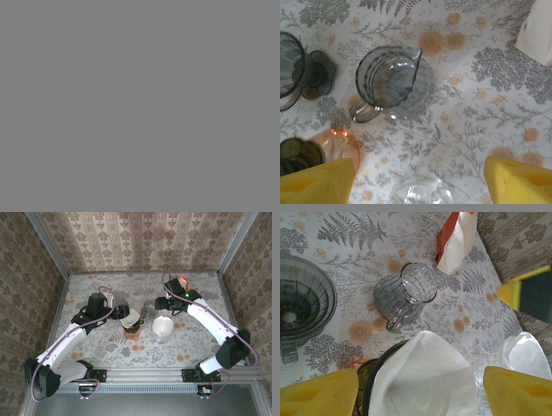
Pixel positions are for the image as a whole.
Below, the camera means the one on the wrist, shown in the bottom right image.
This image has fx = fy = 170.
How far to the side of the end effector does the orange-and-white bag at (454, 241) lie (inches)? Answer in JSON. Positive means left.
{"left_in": -3.6}
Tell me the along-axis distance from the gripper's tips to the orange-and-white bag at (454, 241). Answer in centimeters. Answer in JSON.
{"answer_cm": 38.9}
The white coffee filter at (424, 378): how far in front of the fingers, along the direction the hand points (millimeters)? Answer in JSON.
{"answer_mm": 61}
